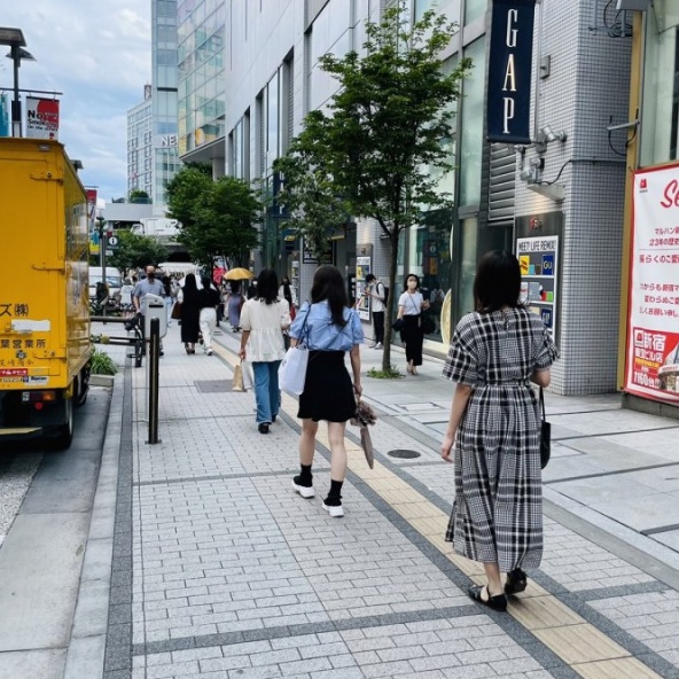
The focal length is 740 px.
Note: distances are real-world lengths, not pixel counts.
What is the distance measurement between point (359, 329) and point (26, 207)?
311 centimetres

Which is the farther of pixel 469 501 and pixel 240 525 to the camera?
pixel 240 525

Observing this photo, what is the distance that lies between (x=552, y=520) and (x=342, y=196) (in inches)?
325

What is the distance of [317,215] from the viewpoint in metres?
20.6

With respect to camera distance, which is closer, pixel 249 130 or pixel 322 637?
pixel 322 637

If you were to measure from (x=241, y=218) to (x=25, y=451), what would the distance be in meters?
25.2

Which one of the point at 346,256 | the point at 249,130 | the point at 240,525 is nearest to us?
the point at 240,525

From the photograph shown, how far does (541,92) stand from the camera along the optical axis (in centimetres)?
1053

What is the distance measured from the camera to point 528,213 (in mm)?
10879

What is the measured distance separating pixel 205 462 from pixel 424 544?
2.73 meters

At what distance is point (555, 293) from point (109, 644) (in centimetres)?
814

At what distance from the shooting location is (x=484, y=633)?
358 centimetres

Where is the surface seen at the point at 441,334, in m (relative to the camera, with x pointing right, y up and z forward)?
(2.01, 0.10, 14.61)

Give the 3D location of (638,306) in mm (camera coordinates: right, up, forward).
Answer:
(3613, 396, 8952)

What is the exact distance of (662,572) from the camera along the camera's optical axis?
435cm

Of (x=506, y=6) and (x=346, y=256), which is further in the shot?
(x=346, y=256)

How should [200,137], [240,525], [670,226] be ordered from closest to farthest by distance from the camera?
1. [240,525]
2. [670,226]
3. [200,137]

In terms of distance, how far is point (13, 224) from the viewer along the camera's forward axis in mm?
6213

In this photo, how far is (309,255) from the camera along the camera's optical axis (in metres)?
24.2

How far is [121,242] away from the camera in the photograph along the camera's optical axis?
67708mm

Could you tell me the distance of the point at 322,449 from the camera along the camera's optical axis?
286 inches

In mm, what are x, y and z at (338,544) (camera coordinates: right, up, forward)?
(-4, -1318, 4767)

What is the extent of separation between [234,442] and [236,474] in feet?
4.18
